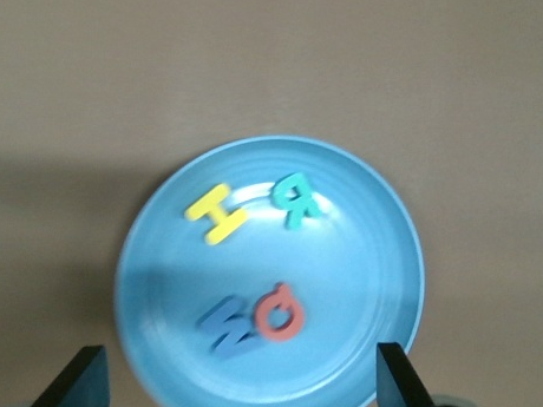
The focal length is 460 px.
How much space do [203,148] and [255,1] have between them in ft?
0.34

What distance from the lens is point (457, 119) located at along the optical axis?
329 millimetres

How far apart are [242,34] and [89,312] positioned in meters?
0.21

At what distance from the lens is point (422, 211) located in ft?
1.08

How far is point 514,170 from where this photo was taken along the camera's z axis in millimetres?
340

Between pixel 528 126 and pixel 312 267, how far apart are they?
0.643 ft

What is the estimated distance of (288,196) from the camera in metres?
0.31

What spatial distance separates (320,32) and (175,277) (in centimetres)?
19.1

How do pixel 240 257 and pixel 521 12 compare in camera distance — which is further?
pixel 521 12

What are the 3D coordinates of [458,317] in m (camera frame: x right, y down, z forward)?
(0.139, 0.085, 0.341)

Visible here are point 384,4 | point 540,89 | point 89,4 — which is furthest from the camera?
point 540,89

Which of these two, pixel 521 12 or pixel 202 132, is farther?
pixel 521 12

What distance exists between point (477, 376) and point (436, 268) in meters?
0.09

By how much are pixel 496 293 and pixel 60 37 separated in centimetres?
35.2

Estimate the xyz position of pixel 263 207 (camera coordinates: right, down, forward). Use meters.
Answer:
(-0.005, 0.002, 0.305)

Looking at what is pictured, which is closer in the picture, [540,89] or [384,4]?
[384,4]

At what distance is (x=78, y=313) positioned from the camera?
0.29 m

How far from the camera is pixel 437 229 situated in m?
0.33

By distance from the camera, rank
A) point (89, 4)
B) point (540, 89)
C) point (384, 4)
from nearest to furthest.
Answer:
point (89, 4) < point (384, 4) < point (540, 89)

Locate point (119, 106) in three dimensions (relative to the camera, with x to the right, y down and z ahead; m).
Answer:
(-0.097, -0.062, 0.288)

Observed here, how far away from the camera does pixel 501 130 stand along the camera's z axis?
0.34 metres

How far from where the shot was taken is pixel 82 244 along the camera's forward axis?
0.29 metres

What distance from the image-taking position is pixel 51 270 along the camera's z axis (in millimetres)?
289
